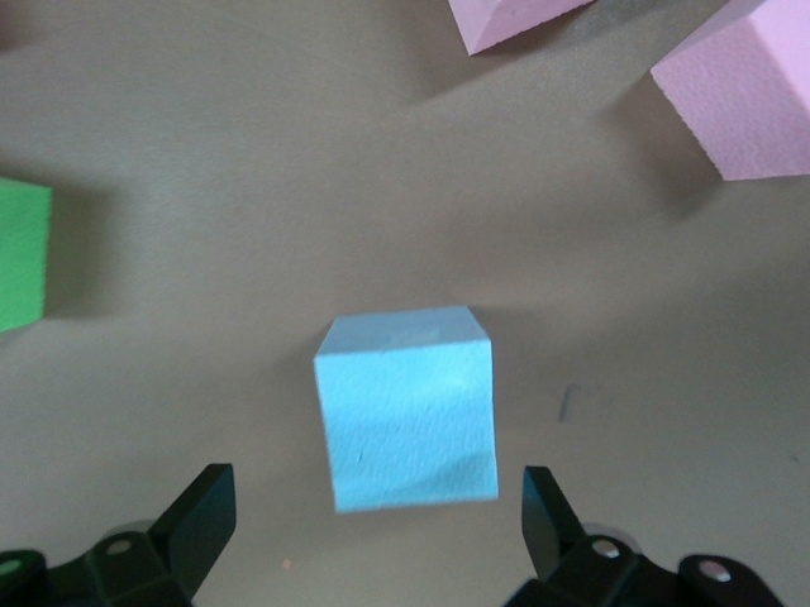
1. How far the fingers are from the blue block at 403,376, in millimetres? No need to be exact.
41
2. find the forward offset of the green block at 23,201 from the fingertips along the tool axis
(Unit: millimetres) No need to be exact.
40
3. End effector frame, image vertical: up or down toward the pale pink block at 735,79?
up
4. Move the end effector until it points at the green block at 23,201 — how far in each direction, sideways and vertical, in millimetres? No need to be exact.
left by 145 / up by 102
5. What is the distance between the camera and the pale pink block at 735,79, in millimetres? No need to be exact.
167
